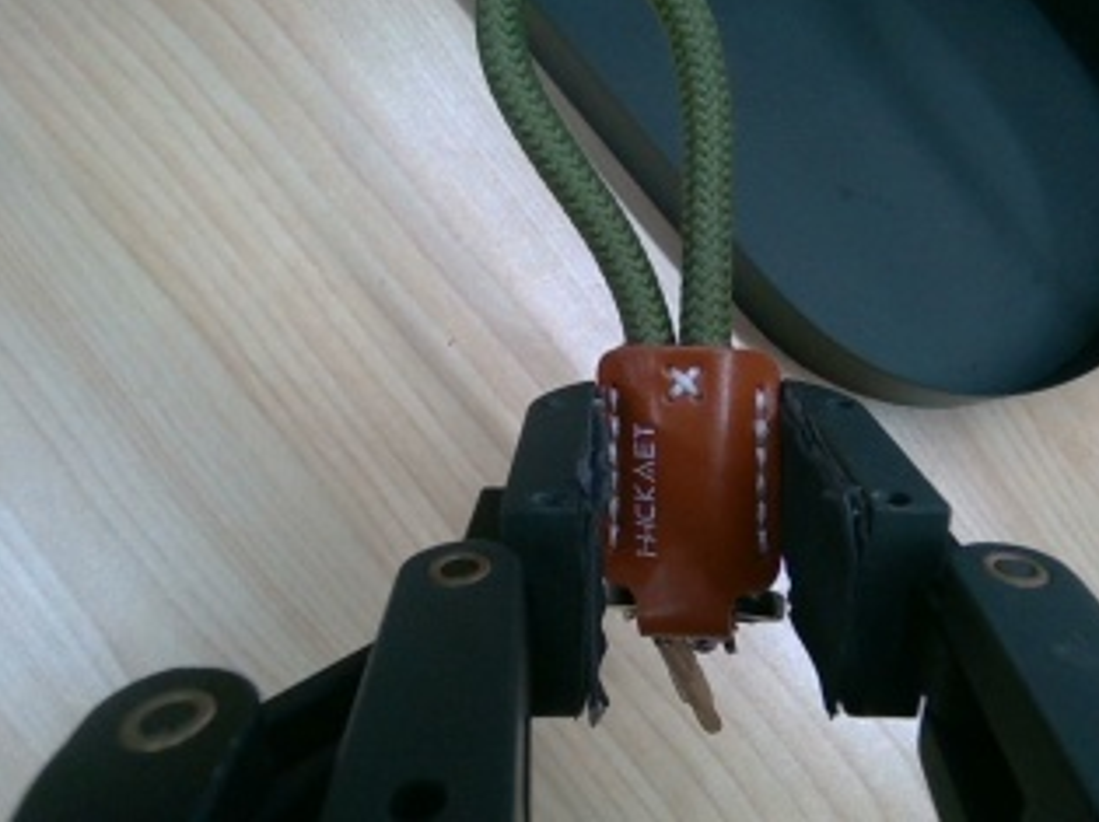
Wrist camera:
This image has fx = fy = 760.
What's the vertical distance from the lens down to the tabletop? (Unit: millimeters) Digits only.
220
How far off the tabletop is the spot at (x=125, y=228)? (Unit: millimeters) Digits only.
0
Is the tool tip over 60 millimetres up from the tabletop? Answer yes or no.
yes
